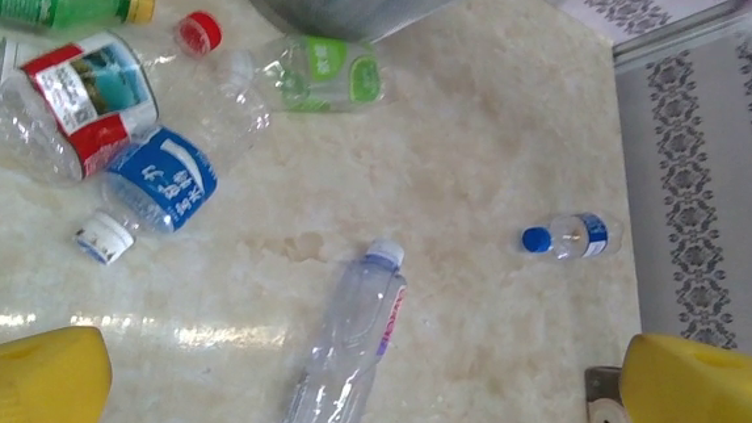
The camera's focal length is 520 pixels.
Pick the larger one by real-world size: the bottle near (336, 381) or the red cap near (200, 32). bottle
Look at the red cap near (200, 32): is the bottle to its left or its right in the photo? right
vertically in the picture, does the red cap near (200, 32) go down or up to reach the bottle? down
